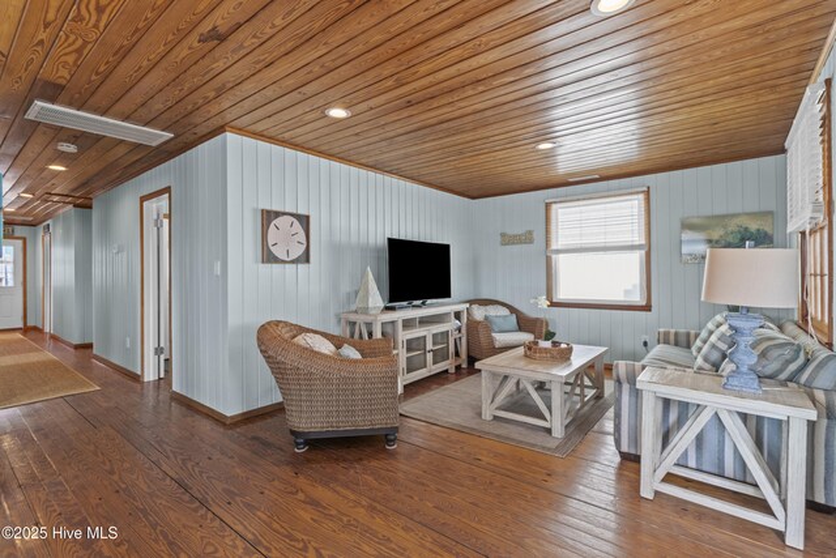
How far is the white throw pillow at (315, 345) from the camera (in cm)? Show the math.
Opposite edges: (294, 337), (337, 353)
Actual size ≈ 33.3 cm
Size in the image = sqrt((337 - 294)^2 + (353 - 337)^2) = 46 px
Focal length ≈ 410 px
Distance = focal length * actual size / size in the image = 410 * 33.3 / 46 = 296.8 cm
